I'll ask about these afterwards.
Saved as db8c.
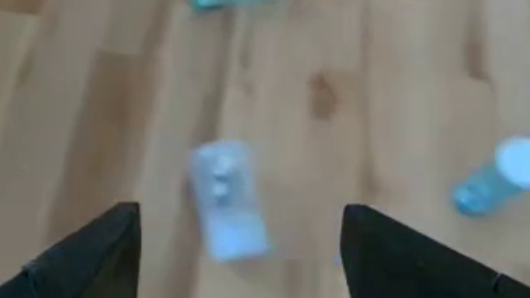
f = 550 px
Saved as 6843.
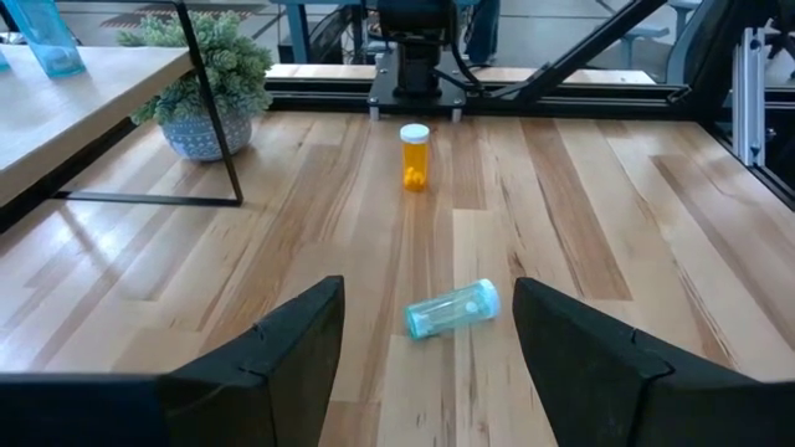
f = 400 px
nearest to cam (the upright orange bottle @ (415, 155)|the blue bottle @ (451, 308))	blue bottle
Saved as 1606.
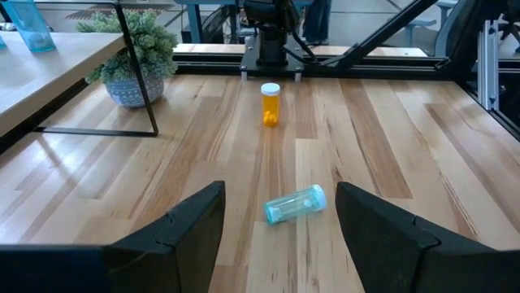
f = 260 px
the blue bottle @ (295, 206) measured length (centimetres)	6.4
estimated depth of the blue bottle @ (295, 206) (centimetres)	27.4
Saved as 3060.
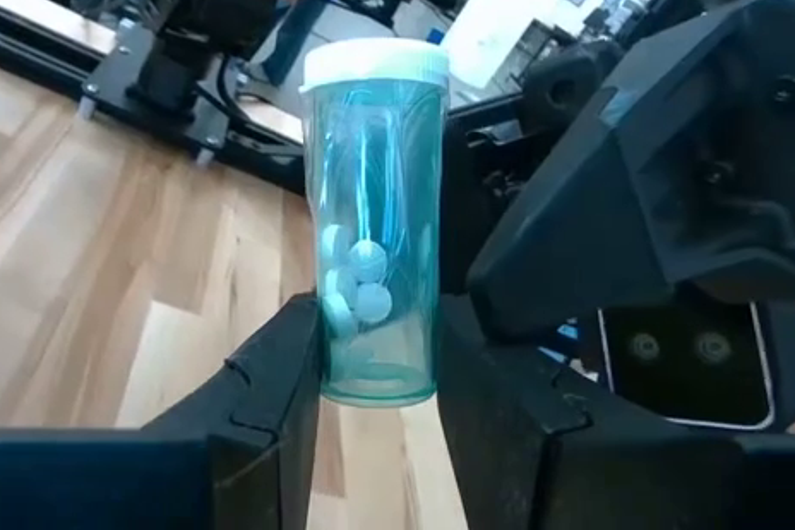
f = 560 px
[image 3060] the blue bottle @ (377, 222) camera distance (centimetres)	10.0
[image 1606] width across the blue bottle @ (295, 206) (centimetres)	2.3
